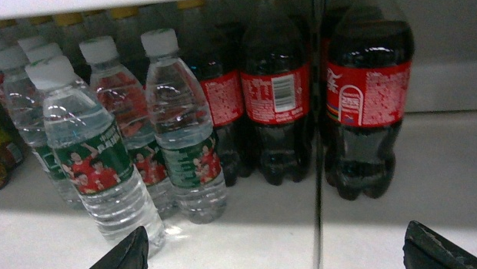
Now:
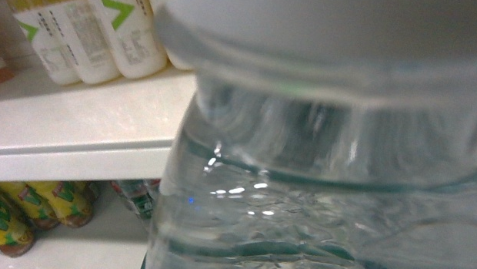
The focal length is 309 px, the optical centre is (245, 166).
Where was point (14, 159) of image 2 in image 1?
out of view
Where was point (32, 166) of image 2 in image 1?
out of view
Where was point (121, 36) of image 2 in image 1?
out of view
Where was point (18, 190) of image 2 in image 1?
out of view
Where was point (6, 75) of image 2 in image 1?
out of view
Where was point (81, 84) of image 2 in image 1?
out of view
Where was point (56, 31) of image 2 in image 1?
out of view
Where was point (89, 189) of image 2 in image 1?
[6, 147]
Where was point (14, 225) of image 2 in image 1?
out of view
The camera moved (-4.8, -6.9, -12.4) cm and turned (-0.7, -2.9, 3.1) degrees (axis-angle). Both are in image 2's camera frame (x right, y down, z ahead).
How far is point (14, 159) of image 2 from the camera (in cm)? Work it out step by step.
In image 1: out of view, so can't triangulate
Estimated depth ≈ 29.9 cm
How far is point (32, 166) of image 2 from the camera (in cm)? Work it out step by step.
In image 1: out of view, so can't triangulate
Estimated depth ≈ 29.7 cm
